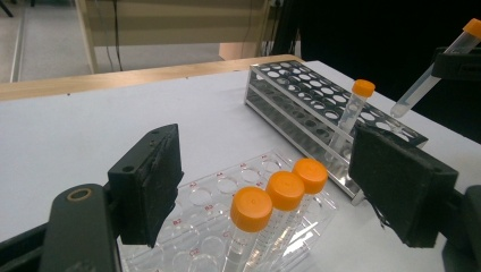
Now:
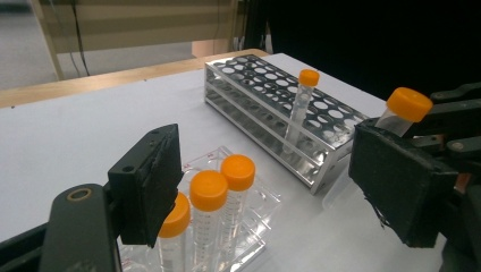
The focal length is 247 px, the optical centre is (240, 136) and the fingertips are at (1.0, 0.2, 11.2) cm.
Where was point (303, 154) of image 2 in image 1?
[347, 163]
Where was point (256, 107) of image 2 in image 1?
[299, 112]
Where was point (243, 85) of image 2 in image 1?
[288, 90]
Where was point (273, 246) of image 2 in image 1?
[317, 253]
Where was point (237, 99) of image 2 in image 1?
[280, 103]
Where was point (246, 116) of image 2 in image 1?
[289, 120]
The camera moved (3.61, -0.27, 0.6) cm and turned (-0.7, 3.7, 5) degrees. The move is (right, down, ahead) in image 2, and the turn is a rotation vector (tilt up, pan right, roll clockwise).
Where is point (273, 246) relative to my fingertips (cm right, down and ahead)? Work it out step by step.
In image 1: (317, 253)
Lens distortion: small
Without the rotation = (317, 253) rotated by (0.7, -3.7, -5) degrees = (309, 241)
Parallax in x = 309 − 273 = 36 px
Pixels from centre = 309 − 240 = 69 px
Depth = (focal length × move right − pixels from centre × move ahead) / parallax = (247 × 3.61 − 69 × 0.6) / 36 = (891.67 − 41.4) / 36 = 850.27 / 36 = 23.6 cm
Right of the camera = (x − centre x) × depth / focal length = (273 − 240) × 23.6 / 247 = 3.2 cm
Down from the camera = (y − centre y) × depth / focal length = (246 − 136) × 23.6 / 247 = 10.5 cm
Offset = (right, down, depth) − fingertips = (3.2, 10.5, 23.6) − (1.0, 0.2, 11.2) = (2.2, 10.3, 12.4) cm
Is that point where the fingertips would close? no
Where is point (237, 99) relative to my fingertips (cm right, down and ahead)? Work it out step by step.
In image 1: (280, 103)
Lens distortion: small
Without the rotation = (280, 103) rotated by (0.7, -3.7, -5) degrees = (261, 98)
Parallax in x = 261 − 237 = 24 px
Pixels from centre = 261 − 240 = 21 px
Depth = (focal length × move right − pixels from centre × move ahead) / parallax = (247 × 3.61 − 21 × 0.6) / 24 = (891.67 − 12.6) / 24 = 879.07 / 24 = 36.6 cm
Right of the camera = (x − centre x) × depth / focal length = (237 − 240) × 36.6 / 247 = -0.4 cm
Down from the camera = (y − centre y) × depth / focal length = (99 − 136) × 36.6 / 247 = -5.5 cm
Offset = (right, down, depth) − fingertips = (-0.4, -5.5, 36.6) − (1.0, 0.2, 11.2) = (-1.4, -5.7, 25.4) cm
Is that point where the fingertips would close? no
